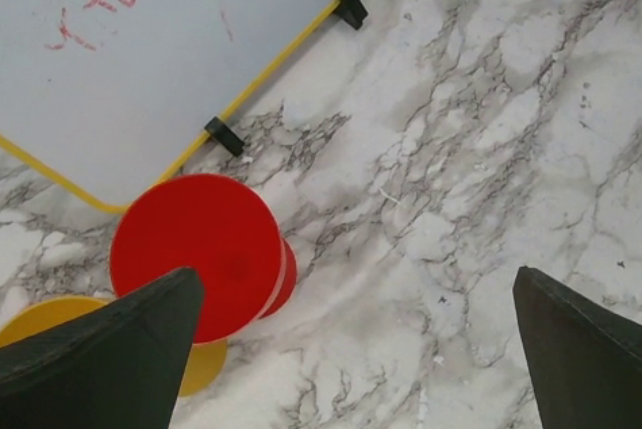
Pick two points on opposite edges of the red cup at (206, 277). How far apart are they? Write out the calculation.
Physical size ≈ 8.1 cm
Edge pixels: (160, 184), (233, 331)
Size in pixels = √((233 - 160)² + (331 - 184)²) = 164 px
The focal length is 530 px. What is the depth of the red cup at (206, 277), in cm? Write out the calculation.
Distance = focal length × physical size / size in pixels = 530 × 8.1 / 164 = 26.2 cm
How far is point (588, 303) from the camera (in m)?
0.113
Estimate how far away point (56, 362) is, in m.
0.084
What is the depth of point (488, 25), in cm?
46.4
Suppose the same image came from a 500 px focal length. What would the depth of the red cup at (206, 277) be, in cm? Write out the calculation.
Distance = focal length × physical size / size in pixels = 500 × 8.1 / 164 = 24.7 cm
